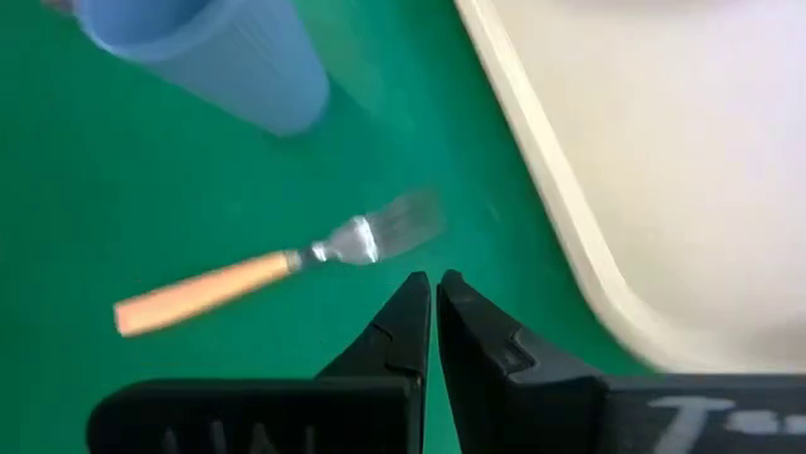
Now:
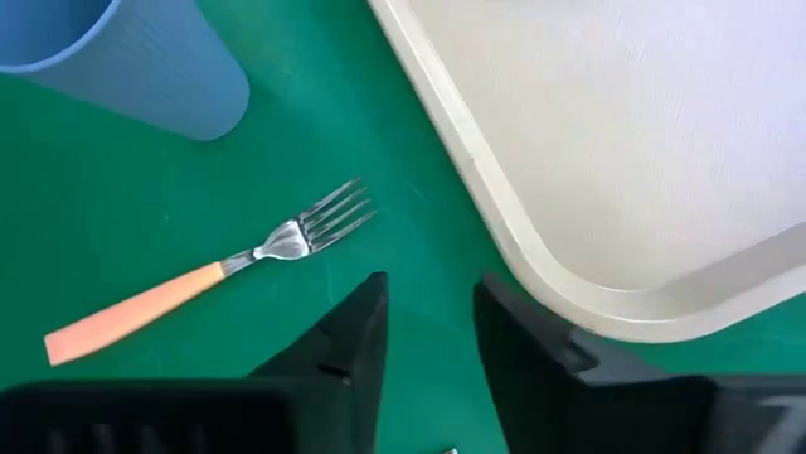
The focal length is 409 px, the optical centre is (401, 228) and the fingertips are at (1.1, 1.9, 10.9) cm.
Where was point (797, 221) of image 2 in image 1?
out of view
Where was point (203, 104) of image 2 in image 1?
[286, 99]
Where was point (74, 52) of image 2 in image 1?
[189, 46]
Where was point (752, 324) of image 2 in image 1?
out of view
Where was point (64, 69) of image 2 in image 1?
[178, 61]
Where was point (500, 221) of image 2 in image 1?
[574, 236]
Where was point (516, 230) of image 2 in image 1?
[589, 246]
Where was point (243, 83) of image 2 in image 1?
[324, 82]
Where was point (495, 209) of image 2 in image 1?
[570, 224]
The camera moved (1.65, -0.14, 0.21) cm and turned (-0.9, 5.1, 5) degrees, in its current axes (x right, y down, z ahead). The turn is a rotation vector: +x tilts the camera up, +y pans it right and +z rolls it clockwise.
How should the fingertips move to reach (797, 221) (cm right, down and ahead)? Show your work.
Match in image 1: out of view, so can't triangulate
Depth by eye ~ 18.4 cm
Right of the camera ~ 18.0 cm
Down from the camera ~ -0.3 cm
Offset = (right, down, depth) - fingertips = (18.0, -0.3, 18.4) - (1.1, 1.9, 10.9) = (16.9, -2.2, 7.5) cm
Between the fingers? no
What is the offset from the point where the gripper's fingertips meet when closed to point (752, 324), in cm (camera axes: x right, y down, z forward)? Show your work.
Match in image 1: out of view, so can't triangulate
Depth by eye ~ 18.5 cm
Right of the camera ~ 16.1 cm
Down from the camera ~ 4.4 cm
Offset = (right, down, depth) - fingertips = (16.1, 4.4, 18.5) - (1.1, 1.9, 10.9) = (15.0, 2.5, 7.6) cm
Between the fingers? no
